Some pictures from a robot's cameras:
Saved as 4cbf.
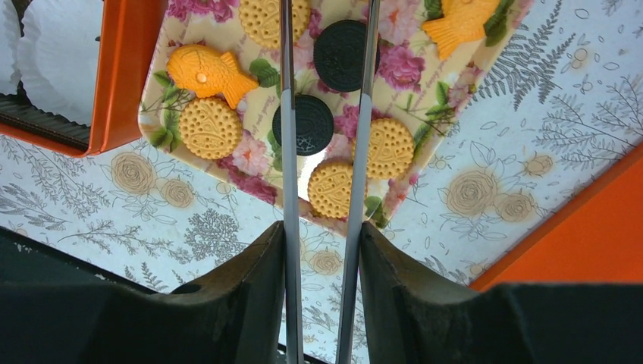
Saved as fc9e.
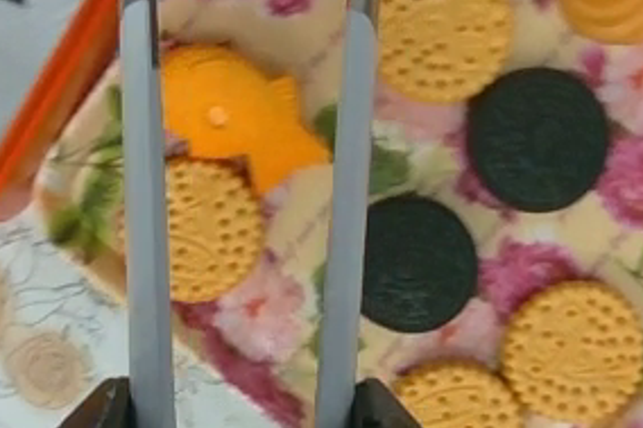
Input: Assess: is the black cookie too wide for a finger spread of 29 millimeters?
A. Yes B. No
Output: A.
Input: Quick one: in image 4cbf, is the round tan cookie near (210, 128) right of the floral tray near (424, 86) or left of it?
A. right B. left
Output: B.
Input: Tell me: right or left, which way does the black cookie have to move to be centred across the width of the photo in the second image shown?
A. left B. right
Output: A.
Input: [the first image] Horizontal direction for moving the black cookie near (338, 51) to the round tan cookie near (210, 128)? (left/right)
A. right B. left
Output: B.
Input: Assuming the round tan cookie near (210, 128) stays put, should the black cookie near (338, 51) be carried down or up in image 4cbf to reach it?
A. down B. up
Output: A.
